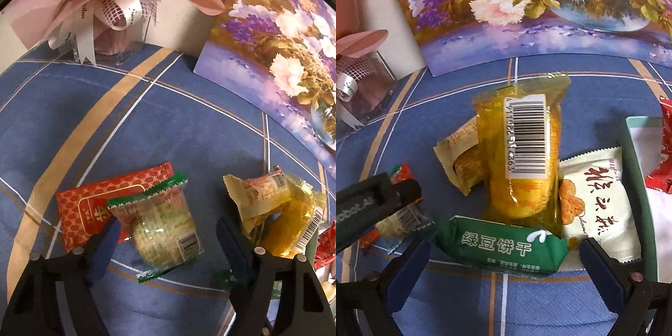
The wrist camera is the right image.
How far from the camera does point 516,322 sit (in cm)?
9.8

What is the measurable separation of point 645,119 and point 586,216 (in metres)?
0.104

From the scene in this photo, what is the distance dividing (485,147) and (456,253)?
0.068 metres

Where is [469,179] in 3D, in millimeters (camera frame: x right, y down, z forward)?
(-28, 9, 144)

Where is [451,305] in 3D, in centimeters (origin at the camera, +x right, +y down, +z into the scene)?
(-4.4, 11.4, 11.4)

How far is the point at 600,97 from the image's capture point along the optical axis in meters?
0.179

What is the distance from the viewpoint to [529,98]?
0.100m

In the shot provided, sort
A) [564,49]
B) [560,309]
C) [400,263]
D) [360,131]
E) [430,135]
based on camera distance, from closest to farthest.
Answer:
[400,263] < [560,309] < [430,135] < [564,49] < [360,131]

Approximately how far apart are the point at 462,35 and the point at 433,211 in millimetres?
270

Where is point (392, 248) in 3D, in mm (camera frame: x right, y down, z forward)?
(-119, 82, 152)

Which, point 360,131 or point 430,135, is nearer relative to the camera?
point 430,135

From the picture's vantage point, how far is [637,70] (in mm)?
193

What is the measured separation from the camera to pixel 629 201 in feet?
0.373

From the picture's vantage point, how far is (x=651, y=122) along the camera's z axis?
0.396 ft

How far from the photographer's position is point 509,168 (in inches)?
4.18

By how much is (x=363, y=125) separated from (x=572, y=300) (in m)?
0.453

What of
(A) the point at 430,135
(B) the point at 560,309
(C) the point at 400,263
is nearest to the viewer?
(C) the point at 400,263

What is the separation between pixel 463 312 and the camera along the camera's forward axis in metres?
0.109

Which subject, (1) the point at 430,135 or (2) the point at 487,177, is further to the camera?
(1) the point at 430,135

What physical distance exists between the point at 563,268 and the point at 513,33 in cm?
30.6

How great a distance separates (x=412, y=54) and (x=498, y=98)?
1.218 feet

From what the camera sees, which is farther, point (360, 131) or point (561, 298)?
point (360, 131)

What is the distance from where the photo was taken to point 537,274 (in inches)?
3.57
